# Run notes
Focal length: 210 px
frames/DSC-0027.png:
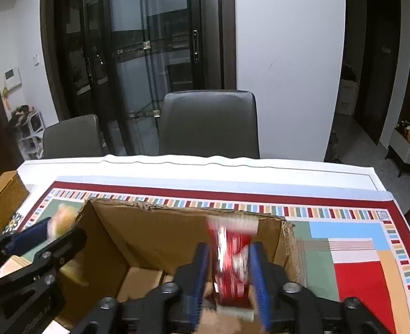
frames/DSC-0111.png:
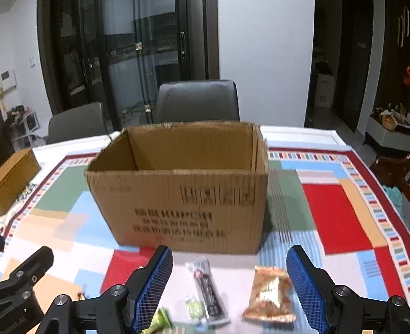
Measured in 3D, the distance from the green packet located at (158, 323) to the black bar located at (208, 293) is 7.7 cm.
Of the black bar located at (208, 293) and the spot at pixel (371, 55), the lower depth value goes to the black bar located at (208, 293).
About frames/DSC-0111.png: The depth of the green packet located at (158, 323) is 20.3 cm.
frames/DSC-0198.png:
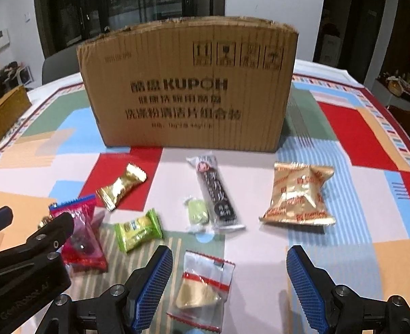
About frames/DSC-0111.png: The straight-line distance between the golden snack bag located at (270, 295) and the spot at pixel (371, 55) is 280.8 cm.
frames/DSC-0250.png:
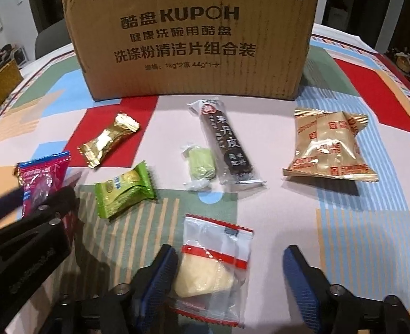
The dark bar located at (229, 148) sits 14.6 cm from the camera.
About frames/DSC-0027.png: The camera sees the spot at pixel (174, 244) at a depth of 23.6 cm.
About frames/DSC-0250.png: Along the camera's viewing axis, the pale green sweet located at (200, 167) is 14.8 cm out.
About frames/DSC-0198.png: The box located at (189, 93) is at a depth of 20.6 cm.
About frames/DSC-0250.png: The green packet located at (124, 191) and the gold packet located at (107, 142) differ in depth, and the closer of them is the green packet.
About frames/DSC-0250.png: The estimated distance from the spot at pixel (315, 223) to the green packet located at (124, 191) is 13.1 cm.
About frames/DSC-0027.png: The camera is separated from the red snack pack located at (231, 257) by 10.6 cm.
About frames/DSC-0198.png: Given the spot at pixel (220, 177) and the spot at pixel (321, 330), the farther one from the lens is the spot at pixel (220, 177).
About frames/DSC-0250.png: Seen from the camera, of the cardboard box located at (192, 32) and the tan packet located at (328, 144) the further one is the cardboard box.
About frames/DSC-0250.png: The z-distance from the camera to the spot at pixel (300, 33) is 13.6 cm.
